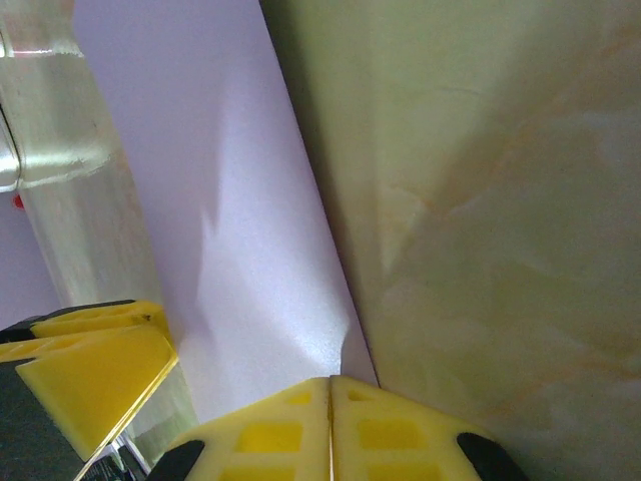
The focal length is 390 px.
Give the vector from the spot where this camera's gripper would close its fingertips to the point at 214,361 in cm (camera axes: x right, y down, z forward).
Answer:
(-4.3, 0.9, 5.5)

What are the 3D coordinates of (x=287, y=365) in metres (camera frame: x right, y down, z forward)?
(-0.010, 0.034, 0.107)

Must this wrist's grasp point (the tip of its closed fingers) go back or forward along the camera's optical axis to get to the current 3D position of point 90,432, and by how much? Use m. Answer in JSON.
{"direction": "forward", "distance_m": 0.024}

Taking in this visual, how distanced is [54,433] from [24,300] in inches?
24.28

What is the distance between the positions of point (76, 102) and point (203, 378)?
14.5 centimetres

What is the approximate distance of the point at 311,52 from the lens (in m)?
0.069

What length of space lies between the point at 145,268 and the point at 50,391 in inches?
3.07

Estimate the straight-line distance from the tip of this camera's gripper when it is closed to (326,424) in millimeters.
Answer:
25

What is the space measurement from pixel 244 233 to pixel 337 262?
32 mm

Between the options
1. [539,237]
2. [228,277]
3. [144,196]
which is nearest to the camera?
[539,237]

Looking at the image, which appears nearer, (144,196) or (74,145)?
(144,196)

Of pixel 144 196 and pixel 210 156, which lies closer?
pixel 210 156

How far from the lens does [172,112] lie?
0.110m

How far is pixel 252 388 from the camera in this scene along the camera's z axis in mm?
130

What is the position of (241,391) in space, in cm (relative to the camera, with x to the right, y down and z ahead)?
(-2.9, 5.3, 13.8)

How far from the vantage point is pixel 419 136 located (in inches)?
2.29

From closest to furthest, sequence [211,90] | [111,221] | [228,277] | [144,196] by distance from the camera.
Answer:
[211,90] → [228,277] → [144,196] → [111,221]

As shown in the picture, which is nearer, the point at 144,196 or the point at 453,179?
the point at 453,179

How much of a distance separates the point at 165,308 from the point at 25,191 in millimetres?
439

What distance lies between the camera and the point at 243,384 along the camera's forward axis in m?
0.135

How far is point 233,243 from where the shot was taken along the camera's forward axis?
10.7 cm

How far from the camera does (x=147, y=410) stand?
298mm

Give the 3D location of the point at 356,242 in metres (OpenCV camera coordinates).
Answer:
(0.006, 0.000, 0.075)

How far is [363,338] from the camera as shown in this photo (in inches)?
3.21

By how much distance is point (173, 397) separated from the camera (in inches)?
8.79

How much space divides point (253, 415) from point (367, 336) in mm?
27

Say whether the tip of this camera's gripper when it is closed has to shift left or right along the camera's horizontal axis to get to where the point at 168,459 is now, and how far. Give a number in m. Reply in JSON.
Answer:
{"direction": "left", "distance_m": 0.025}
